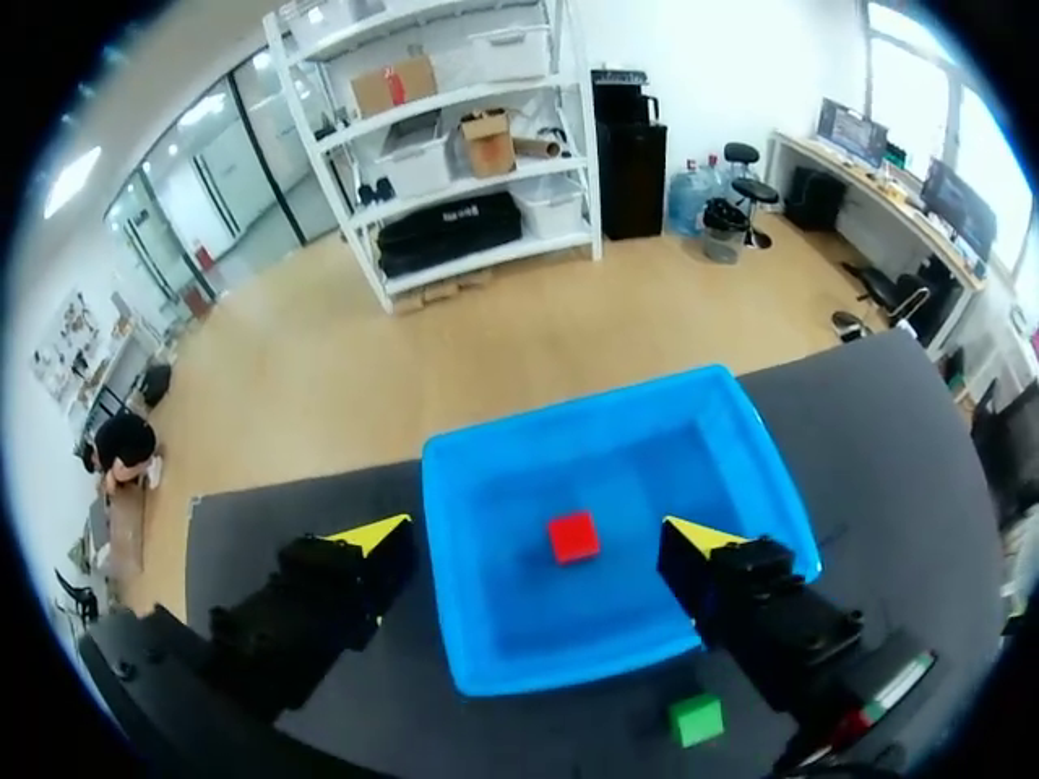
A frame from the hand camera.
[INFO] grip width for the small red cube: 0.029 m
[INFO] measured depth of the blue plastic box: 0.265 m
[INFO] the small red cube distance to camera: 0.208 m
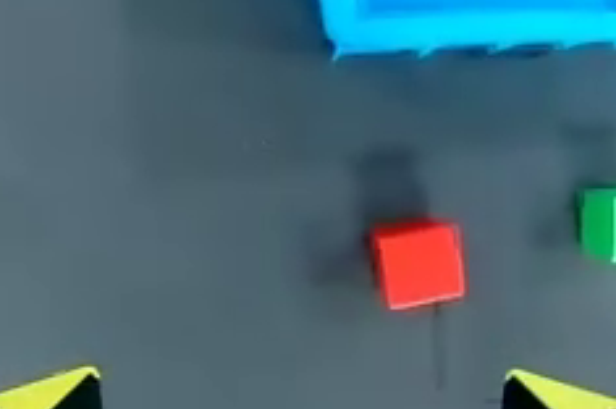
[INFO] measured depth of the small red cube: 0.206 m
